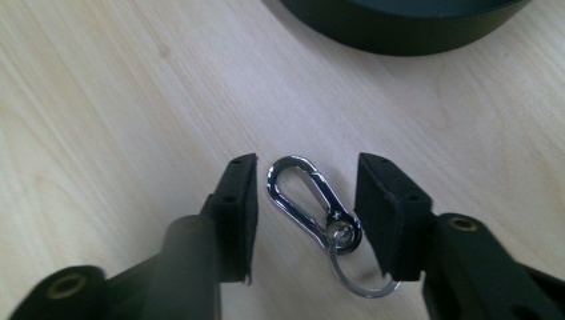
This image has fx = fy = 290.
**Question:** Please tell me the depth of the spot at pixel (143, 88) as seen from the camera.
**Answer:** 0.138 m

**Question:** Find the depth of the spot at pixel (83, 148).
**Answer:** 0.135 m

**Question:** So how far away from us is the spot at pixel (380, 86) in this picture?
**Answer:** 0.134 m

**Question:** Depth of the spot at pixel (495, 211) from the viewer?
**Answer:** 0.125 m

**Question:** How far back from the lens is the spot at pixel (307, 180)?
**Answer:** 0.129 m

